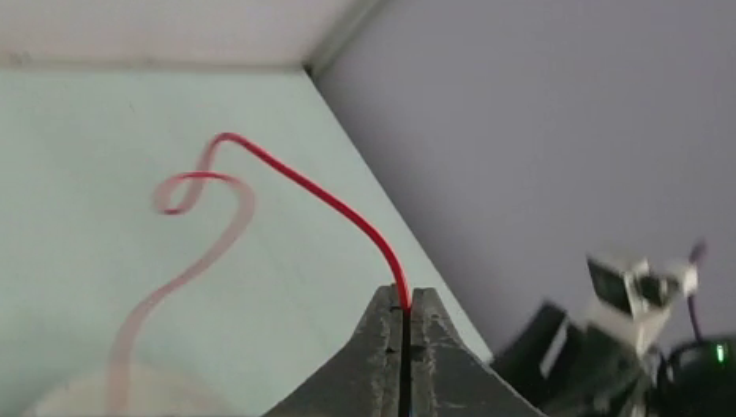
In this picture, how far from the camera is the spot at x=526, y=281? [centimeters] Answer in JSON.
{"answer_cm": 97.5}
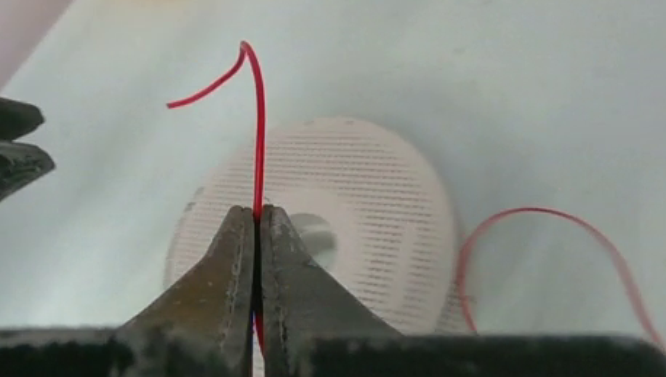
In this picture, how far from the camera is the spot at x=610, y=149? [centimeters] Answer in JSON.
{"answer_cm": 42.6}
